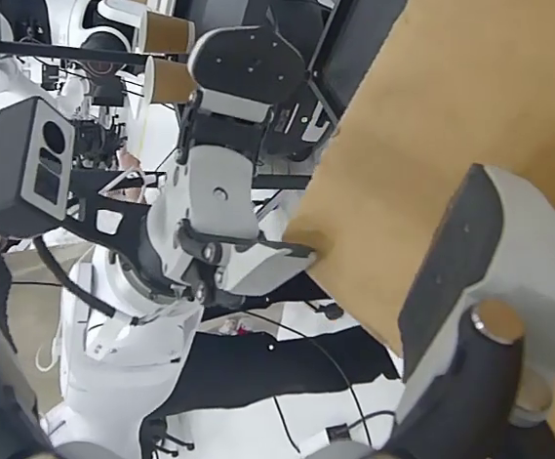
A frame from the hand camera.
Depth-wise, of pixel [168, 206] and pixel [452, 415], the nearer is pixel [452, 415].
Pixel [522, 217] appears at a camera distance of 85 millimetres.
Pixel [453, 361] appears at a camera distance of 76 millimetres.
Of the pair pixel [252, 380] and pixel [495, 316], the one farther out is pixel [252, 380].
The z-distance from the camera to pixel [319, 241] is 181 millimetres.
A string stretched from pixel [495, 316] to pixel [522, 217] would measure 19 millimetres.
